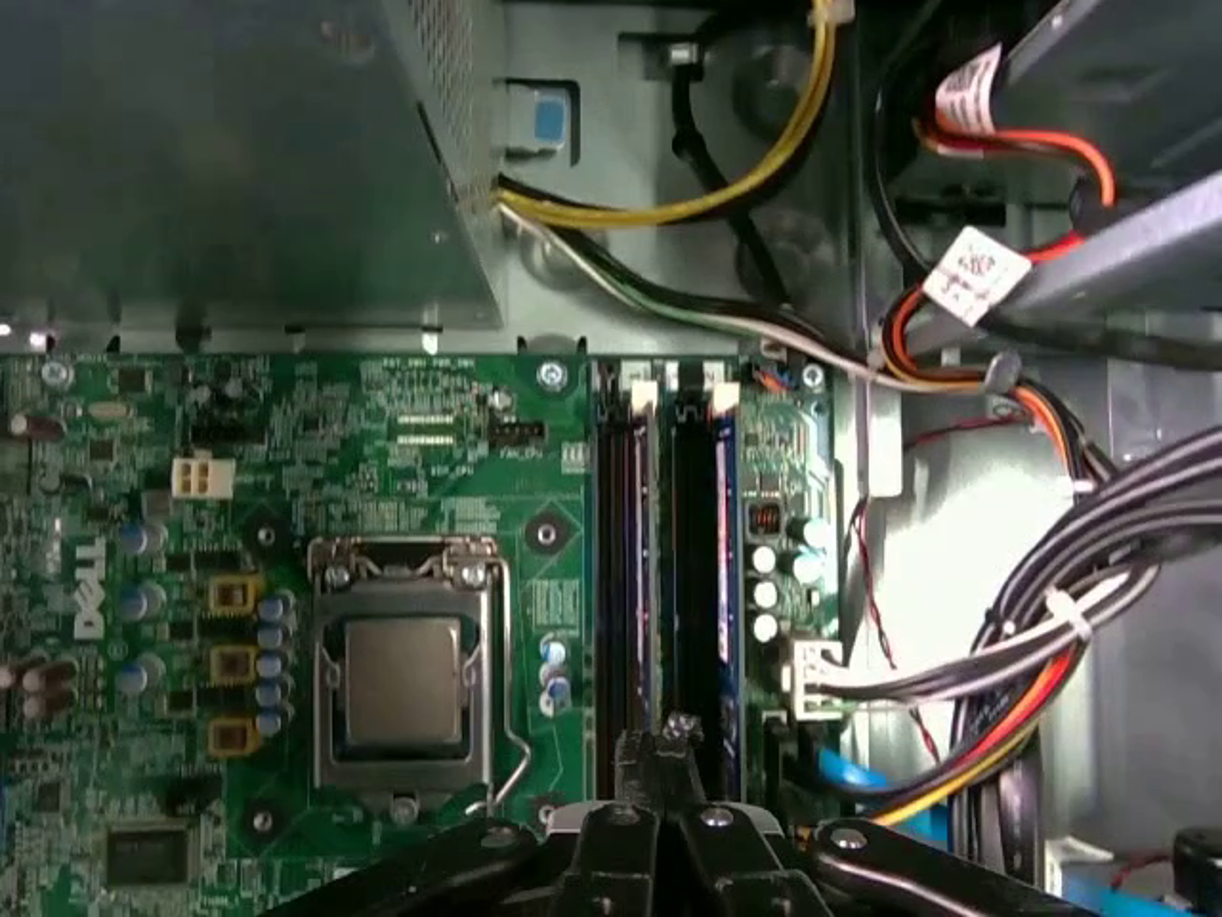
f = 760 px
Is the horizontal gap from the square silver processor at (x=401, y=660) to the right edge bigger than half the image width?
Answer:
yes
Where would you grab the green motherboard at (x=325, y=619), its left or right side, to pull it out toward the nearest side edge of the image?
Answer:
left
For a person standing where the camera is and facing the same way, which hand, left or right, is farther from the square silver processor?
Answer:
right
